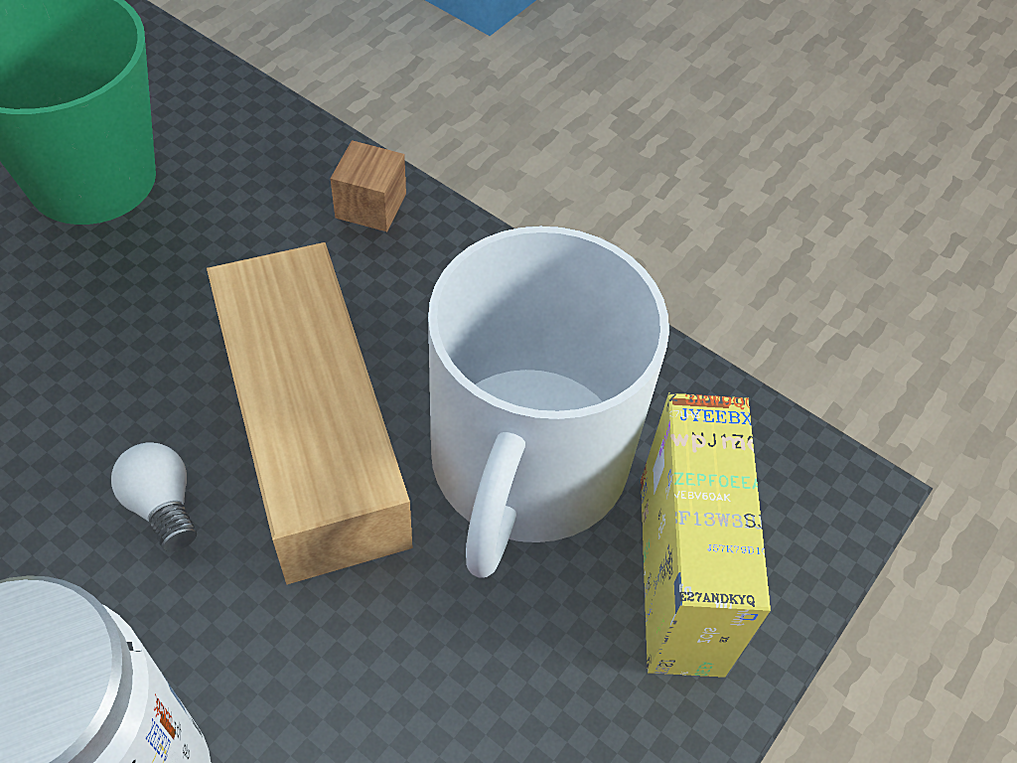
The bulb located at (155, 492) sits 395 mm from the camera.
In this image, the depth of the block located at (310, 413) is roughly 396 mm.
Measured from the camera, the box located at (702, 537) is 348 mm away.
